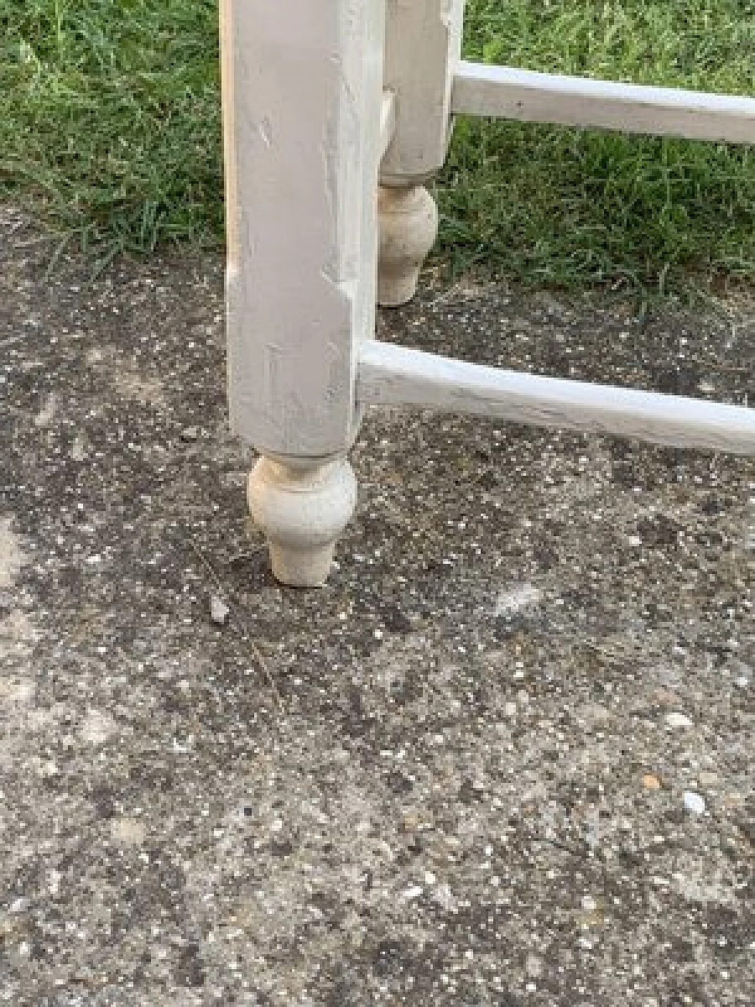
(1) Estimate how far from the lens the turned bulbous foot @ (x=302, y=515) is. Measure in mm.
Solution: 1085 mm
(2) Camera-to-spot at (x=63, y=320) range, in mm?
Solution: 1287 mm
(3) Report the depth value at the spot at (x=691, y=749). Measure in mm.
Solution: 1067 mm
